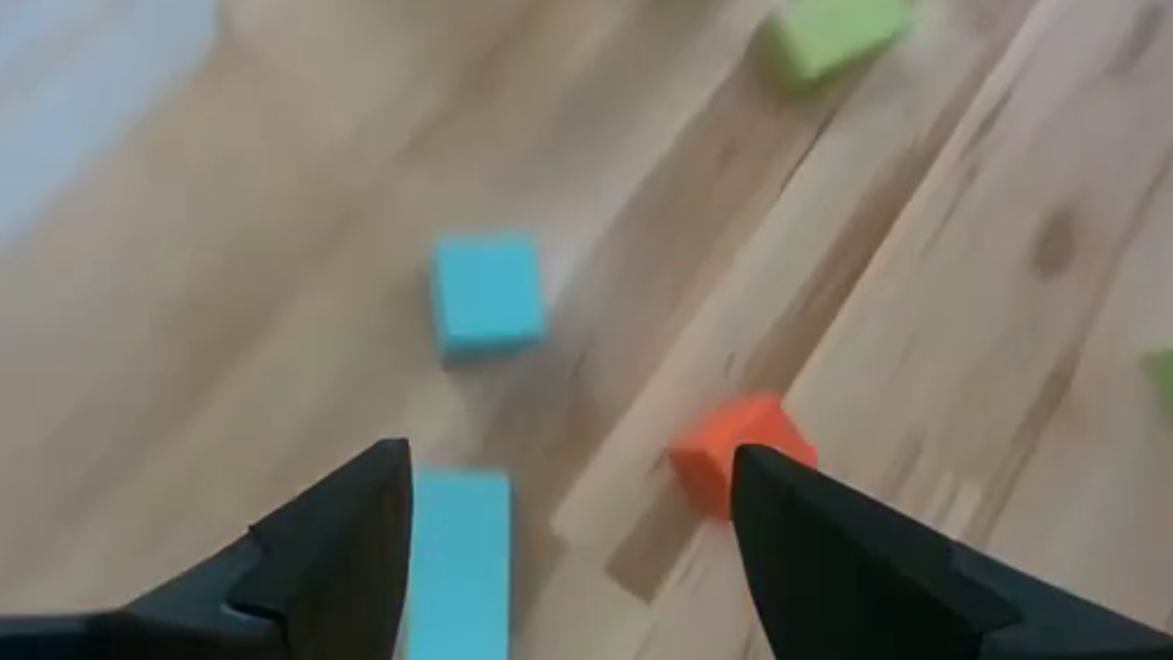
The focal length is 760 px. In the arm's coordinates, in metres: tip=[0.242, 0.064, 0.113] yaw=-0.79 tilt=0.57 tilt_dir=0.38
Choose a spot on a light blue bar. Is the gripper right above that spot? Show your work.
Light blue bar: at (454, 577)
Spot straight below the gripper: (468, 483)
Error right in the picture ≈ -0.004 m
Error up in the picture ≈ -0.027 m
Picture right, in the arm's axes = (cos(yaw), sin(yaw)) = (cos(-0.79), sin(-0.79)) = (0.704, -0.710)
Picture up, in the arm's axes = (-sin(yaw), cos(yaw)) = (0.710, 0.704)
Move = error right × picture right + error up × picture up = -0.004 × (0.704, -0.710) + (-0.027) × (0.710, 0.704) = (-0.022, -0.016) m
New position = tip + move = (0.242, 0.064) + (-0.022, -0.016) = (0.220, 0.048) m
Distance to move = √((-0.022)² + (-0.016)²) = 0.027 m
Lined up (within 0.02 m)? 0.027 ≥ 0.02, so no
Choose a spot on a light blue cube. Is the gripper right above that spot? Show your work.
Light blue cube: at (484, 293)
Spot straight below the gripper: (468, 483)
Error right in the picture ≈ 0.002 m
Error up in the picture ≈ 0.053 m
Picture right, in the arm's axes = (cos(yaw), sin(yaw)) = (cos(-0.79), sin(-0.79)) = (0.704, -0.710)
Picture up, in the arm's axes = (-sin(yaw), cos(yaw)) = (0.710, 0.704)
Move = error right × picture right + error up × picture up = 0.002 × (0.704, -0.710) + 0.053 × (0.710, 0.704) = (0.039, 0.036) m
New position = tip + move = (0.242, 0.064) + (0.039, 0.036) = (0.281, 0.100) m
Distance to move = √(0.039² + 0.036²) = 0.053 m
Lined up (within 0.02 m)? 0.053 ≥ 0.02, so no
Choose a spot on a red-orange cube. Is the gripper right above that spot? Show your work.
Red-orange cube: at (711, 470)
Spot straight below the gripper: (468, 483)
Error right in the picture ≈ 0.072 m
Error up in the picture ≈ 0.003 m
Picture right, in the arm's axes = (cos(yaw), sin(yaw)) = (cos(-0.79), sin(-0.79)) = (0.704, -0.710)
Picture up, in the arm's axes = (-sin(yaw), cos(yaw)) = (0.710, 0.704)
Move = error right × picture right + error up × picture up = 0.072 × (0.704, -0.710) + 0.003 × (0.710, 0.704) = (0.053, -0.049) m
New position = tip + move = (0.242, 0.064) + (0.053, -0.049) = (0.295, 0.015) m
Distance to move = √(0.053² + (-0.049)²) = 0.072 m
Lined up (within 0.02 m)? 0.072 ≥ 0.02, so no
